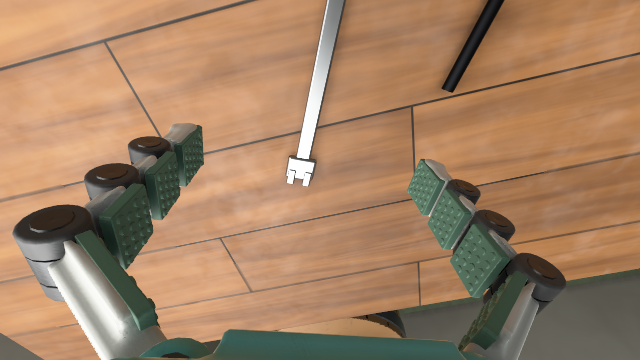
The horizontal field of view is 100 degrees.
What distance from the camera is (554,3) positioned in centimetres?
23.2

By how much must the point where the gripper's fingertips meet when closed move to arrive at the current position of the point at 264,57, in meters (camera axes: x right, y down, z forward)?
(-0.047, -0.100, 0.096)

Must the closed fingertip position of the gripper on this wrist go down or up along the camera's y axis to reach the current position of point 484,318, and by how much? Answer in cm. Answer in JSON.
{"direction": "down", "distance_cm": 4.8}

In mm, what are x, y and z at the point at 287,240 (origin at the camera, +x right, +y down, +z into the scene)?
(-44, 82, 368)

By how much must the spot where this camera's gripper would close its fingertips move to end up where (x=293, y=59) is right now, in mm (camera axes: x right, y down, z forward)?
(-21, -99, 98)

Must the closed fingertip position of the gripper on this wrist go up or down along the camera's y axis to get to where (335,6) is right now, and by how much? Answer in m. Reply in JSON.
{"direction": "up", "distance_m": 0.132}

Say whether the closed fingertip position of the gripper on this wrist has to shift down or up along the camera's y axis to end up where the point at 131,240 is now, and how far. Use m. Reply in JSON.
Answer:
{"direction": "down", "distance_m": 0.030}

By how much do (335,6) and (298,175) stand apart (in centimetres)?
16.5

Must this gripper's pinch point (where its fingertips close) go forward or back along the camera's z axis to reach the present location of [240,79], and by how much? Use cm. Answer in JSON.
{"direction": "forward", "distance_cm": 10.5}

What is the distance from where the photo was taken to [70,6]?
0.219 m

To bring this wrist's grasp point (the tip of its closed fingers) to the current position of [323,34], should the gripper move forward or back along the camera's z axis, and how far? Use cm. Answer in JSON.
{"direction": "forward", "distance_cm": 8.4}

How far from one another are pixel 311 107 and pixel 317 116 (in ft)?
0.036

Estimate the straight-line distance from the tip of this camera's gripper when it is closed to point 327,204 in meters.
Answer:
0.193

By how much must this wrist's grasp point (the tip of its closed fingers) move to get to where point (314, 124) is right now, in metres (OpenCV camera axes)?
(-0.002, -0.046, 0.127)

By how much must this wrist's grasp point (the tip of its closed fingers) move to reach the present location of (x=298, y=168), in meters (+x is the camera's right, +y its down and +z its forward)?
(-0.020, -0.002, 0.151)

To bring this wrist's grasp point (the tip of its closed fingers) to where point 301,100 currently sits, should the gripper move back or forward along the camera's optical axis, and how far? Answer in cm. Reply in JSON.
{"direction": "forward", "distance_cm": 11.8}

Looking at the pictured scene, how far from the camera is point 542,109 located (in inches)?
11.15

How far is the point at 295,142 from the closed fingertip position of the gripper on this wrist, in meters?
0.147

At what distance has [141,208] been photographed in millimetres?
90
